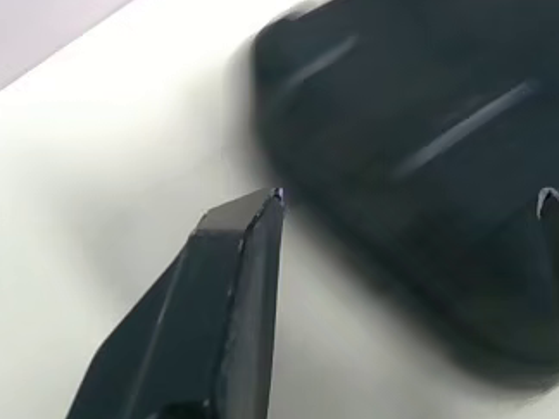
> How far is the point at (x=263, y=221) from me, looking through this camera?
a. 3.4 inches
b. 6.4 inches
c. 11.9 inches
a
> When you look at this photo, can you tell me which of the two, the point at (x=23, y=88) or the point at (x=456, y=411), is positioned farther away from the camera that took it?
a. the point at (x=456, y=411)
b. the point at (x=23, y=88)
b
> What is the distance between the camera and the point at (x=213, y=264)?
a. 1.4 inches
b. 2.9 inches
b
> Hey, which is nearer the camera, the point at (x=21, y=80) or the point at (x=225, y=268)?
a. the point at (x=21, y=80)
b. the point at (x=225, y=268)
b
